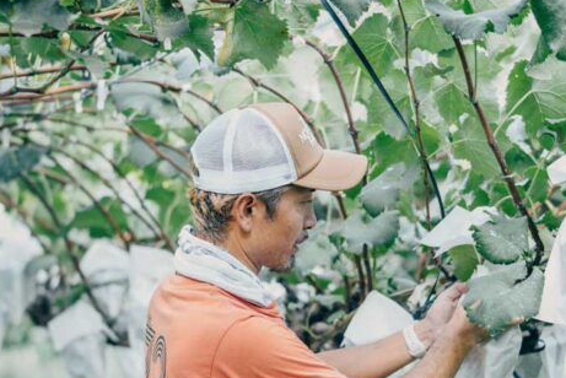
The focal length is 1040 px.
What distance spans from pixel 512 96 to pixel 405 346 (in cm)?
47

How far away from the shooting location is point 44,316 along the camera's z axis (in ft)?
11.8

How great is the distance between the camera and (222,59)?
180cm

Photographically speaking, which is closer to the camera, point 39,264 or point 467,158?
point 467,158

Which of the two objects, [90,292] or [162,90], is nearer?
[162,90]

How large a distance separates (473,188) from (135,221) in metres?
1.58

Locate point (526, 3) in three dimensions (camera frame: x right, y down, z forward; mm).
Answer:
(339, -259, 1457)

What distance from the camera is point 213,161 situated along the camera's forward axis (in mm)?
1781

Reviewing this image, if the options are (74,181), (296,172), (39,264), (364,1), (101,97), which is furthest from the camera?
(39,264)

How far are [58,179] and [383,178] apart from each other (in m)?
1.65

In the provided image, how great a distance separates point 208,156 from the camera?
5.88 feet

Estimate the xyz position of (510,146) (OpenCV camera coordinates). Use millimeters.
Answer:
(430, -80, 1965)

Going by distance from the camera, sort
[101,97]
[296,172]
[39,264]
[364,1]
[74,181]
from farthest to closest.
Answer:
[39,264], [74,181], [101,97], [296,172], [364,1]

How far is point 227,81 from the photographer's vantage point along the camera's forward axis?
241 centimetres

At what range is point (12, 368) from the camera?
16912 mm

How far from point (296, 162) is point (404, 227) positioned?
2.33 feet

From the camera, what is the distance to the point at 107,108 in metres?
2.96

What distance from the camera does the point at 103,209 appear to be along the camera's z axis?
9.51ft

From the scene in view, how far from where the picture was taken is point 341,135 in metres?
2.37

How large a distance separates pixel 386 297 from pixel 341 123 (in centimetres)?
54

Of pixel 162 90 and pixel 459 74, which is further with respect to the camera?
pixel 162 90

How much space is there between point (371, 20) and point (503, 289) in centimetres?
54

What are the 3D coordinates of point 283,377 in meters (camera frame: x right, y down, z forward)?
(0.00, 0.28, 1.56)
